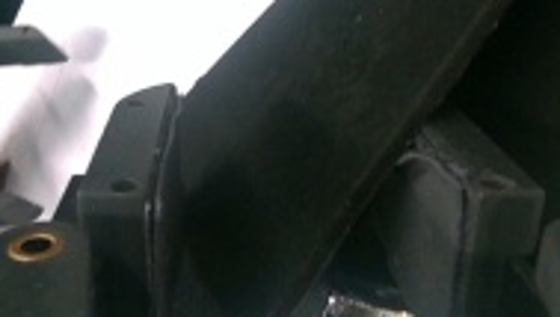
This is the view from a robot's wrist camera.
Q: 5.7 cm: is pixel (x=277, y=268) farther than that from the camera? Answer yes or no.
A: yes
Q: 20 cm — is pixel (x=149, y=105) closer than that to the camera? Answer yes or no.
A: yes
Q: Which of the two, pixel (x=120, y=131) or pixel (x=87, y=247), is further from the camera?
A: pixel (x=120, y=131)
Q: How far away does pixel (x=232, y=312) sit from the point where this was shot? Round it.
A: about 8 cm
Q: Estimate depth: pixel (x=280, y=268). Round it.
A: about 8 cm
Q: So is pixel (x=398, y=188) further from the camera than 18 cm, would you say? Answer yes or no.
A: no
